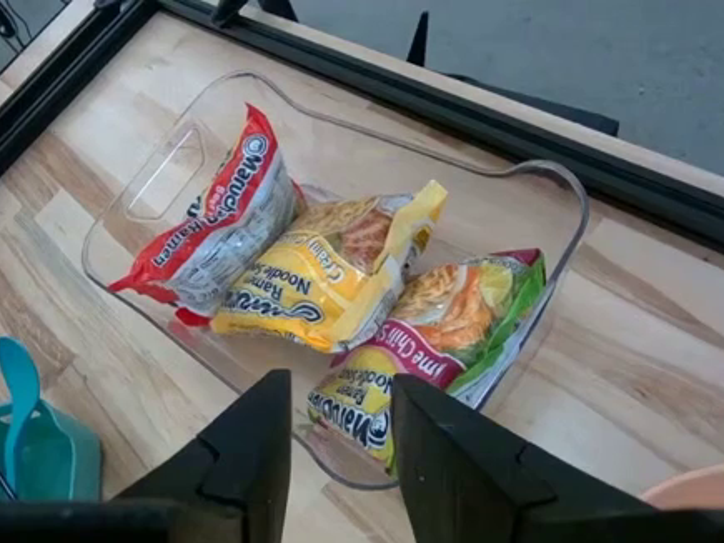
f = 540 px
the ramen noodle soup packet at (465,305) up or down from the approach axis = Down.
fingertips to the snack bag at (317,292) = 18.1cm.
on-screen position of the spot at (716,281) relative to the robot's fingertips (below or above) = Above.
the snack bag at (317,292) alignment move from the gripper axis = Right by 0.2cm, down by 4.1cm.
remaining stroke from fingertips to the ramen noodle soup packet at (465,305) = 13.1cm.
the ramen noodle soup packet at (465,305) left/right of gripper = Right.
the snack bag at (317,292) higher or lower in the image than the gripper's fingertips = Higher.
